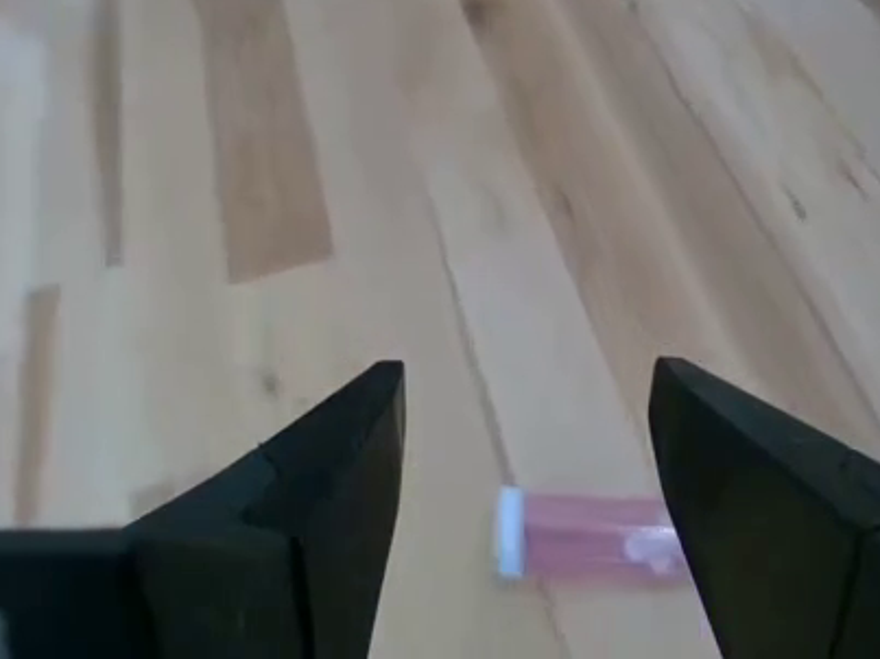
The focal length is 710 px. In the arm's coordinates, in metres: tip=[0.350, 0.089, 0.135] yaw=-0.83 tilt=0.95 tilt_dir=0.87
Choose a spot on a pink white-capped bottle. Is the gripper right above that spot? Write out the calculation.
Pink white-capped bottle: pixel (588, 533)
Spot straight below the gripper: (575, 563)
Offset right in the image ≈ 0.005 m
Offset up in the image ≈ 0.008 m
Image right, in the arm's axes = (cos(yaw), sin(yaw)) = (cos(-0.83), sin(-0.83)) = (0.675, -0.738)
Image up, in the arm's axes = (-sin(yaw), cos(yaw)) = (0.738, 0.675)
Move = offset right · image right + offset up · image up = 0.005 · (0.675, -0.738) + 0.008 · (0.738, 0.675) = (0.009, 0.002) m
Target = tip + move = (0.350, 0.089) + (0.009, 0.002) = (0.359, 0.091) m
Length of the move = √(0.009² + 0.002²) = 0.009 m
Lined up (within 0.02 m)? 0.009 < 0.02, so yes
